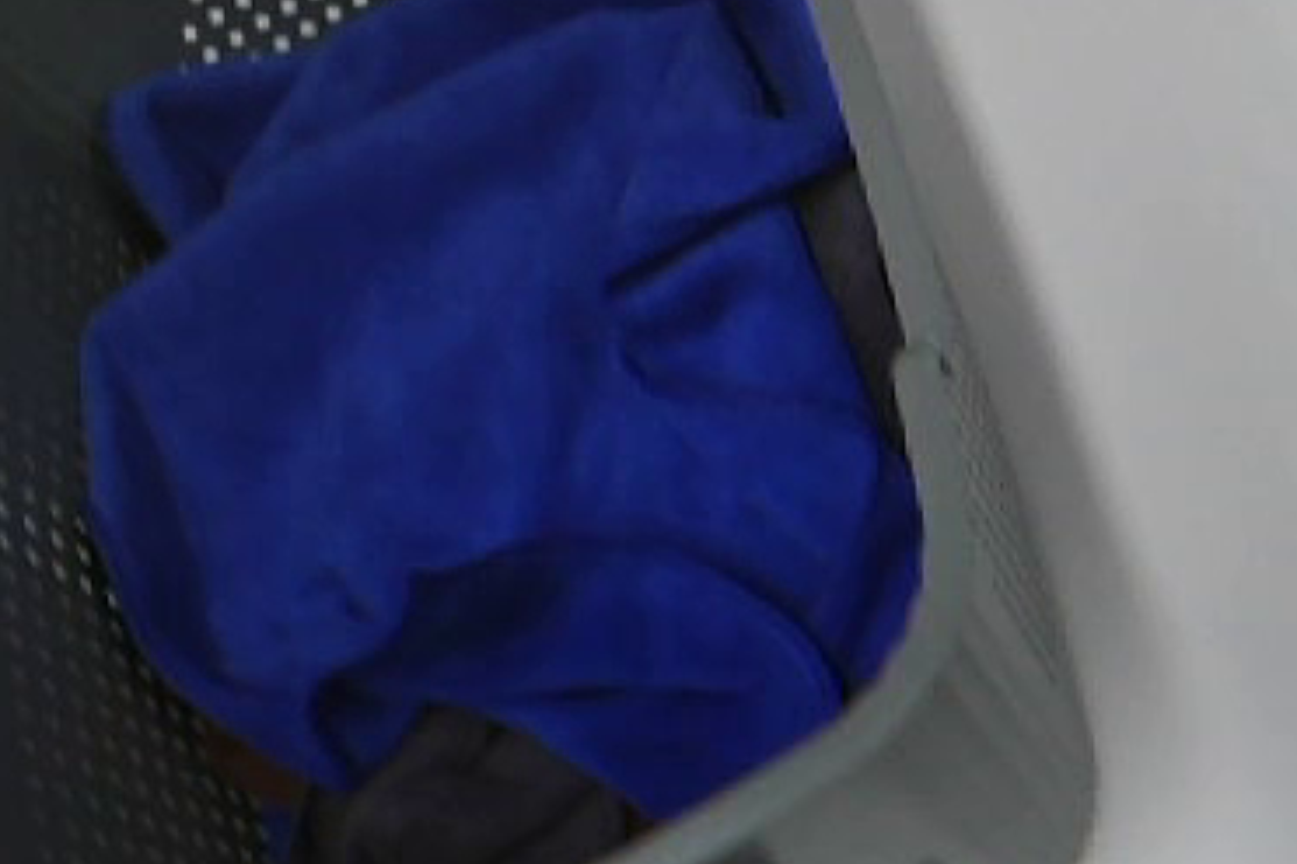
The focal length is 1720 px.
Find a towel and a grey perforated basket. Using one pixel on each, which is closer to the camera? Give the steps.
Towel: at (480, 425), depth ~ 52.0 cm
Grey perforated basket: at (942, 774), depth ~ 35.6 cm
Compare the depths: 35.6 < 52.0
Answer: grey perforated basket
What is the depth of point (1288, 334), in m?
0.516
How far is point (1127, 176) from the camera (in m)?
0.552
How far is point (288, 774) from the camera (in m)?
0.506
